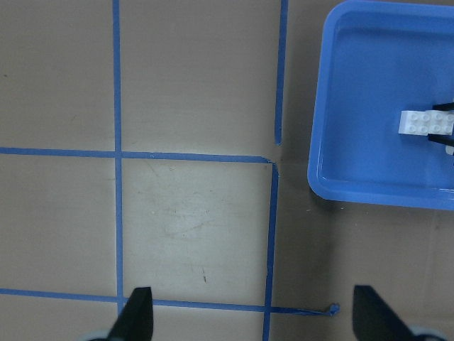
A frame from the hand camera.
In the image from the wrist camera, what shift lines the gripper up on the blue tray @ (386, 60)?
20.8 cm to the right / 17.9 cm up

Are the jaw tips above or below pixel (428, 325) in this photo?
above

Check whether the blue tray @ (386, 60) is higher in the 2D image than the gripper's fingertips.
yes

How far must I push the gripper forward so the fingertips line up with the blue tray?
32.7 cm

